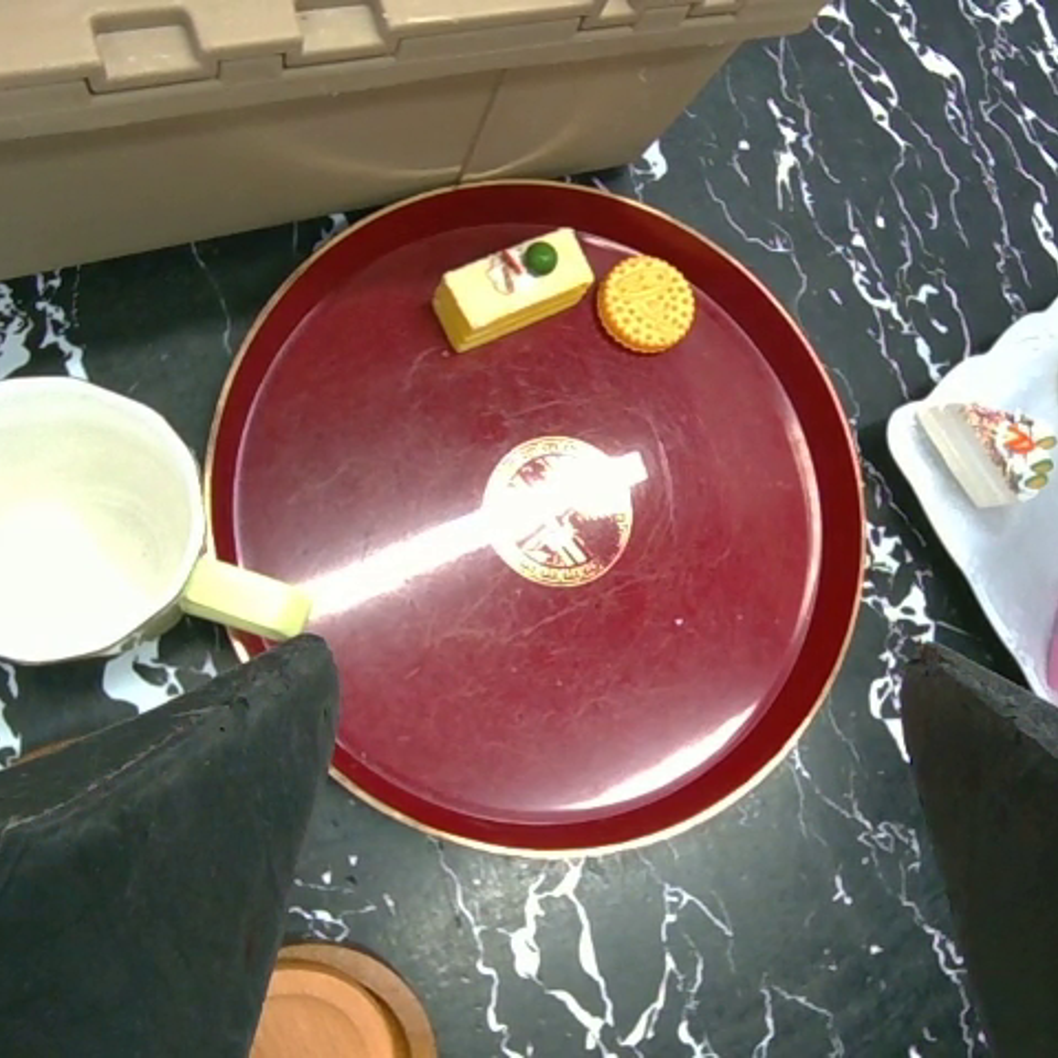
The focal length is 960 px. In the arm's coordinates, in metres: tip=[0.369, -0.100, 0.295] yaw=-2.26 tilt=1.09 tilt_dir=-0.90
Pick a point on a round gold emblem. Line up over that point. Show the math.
Round gold emblem: at (563, 508)
Going straight down, the gripper lands at: (378, 686)
Offset right in the image: about 0.079 m
Offset up in the image: about 0.082 m
Image right, in the arm's axes = (cos(yaw), sin(yaw)) = (cos(-2.26), sin(-2.26)) = (-0.636, -0.772)
Image up, in the arm's axes = (-sin(yaw), cos(yaw)) = (0.772, -0.636)
Move = offset right * image right + offset up * image up = 0.079 * (-0.636, -0.772) + 0.082 * (0.772, -0.636) = (0.013, -0.113) m
Target = tip + move = (0.369, -0.100) + (0.013, -0.113) = (0.382, -0.213) m
Length of the move = sqrt(0.013^2 + (-0.113)^2) = 0.114 m
Lined up before moving (within 0.02 m)? 0.114 >= 0.02, so no
